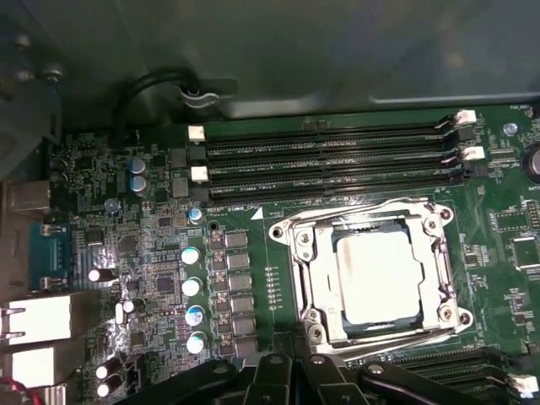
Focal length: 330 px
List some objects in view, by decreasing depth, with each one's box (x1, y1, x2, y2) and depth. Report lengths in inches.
- black RAM slot: [207, 123, 443, 148]; 7.4 in
- black RAM slot: [211, 157, 451, 187]; 7.3 in
- black RAM slot: [210, 174, 463, 205]; 7.1 in
- black RAM slot: [208, 139, 445, 165]; 7.1 in
- black RAM slot: [394, 348, 508, 371]; 6.5 in
- green motherboard: [51, 105, 540, 403]; 6.5 in
- silver cylindrical capacitor: [127, 157, 148, 176]; 6.5 in
- silver cylindrical capacitor: [130, 176, 150, 197]; 6.4 in
- silver cylindrical capacitor: [188, 208, 203, 224]; 6.4 in
- silver cylindrical capacitor: [181, 246, 201, 265]; 6.3 in
- silver cylindrical capacitor: [181, 277, 202, 297]; 6.2 in
- silver cylindrical capacitor: [185, 305, 204, 327]; 6.1 in
- silver cylindrical capacitor: [186, 331, 208, 354]; 6.0 in
- silver cylindrical capacitor: [88, 268, 116, 282]; 5.9 in
- silver cylindrical capacitor: [122, 298, 145, 314]; 5.9 in
- silver cylindrical capacitor: [95, 356, 122, 380]; 5.9 in
- silver cylindrical capacitor: [96, 374, 122, 397]; 5.7 in
- black cable: [111, 69, 199, 146]; 5.6 in

